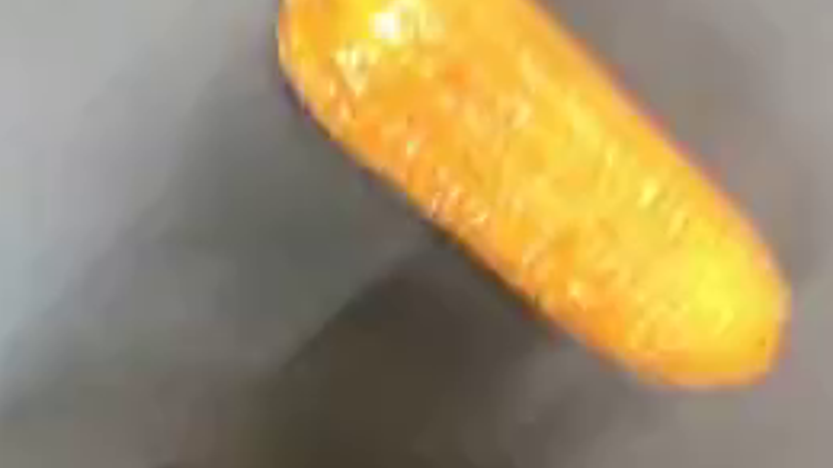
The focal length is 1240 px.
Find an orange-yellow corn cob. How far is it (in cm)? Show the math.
Location: (421, 52)
Opposite edges: (459, 237), (613, 83)
Size in pixels = sqrt((613 - 459)^2 + (237 - 83)^2) = 218 px
Real size: about 4.3 cm
Distance from the camera = focal length * real size / size in pixels = 1240 * 4.3 / 218 = 24.5 cm
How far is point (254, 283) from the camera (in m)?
0.293
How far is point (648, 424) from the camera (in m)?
0.307
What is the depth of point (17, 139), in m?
0.280
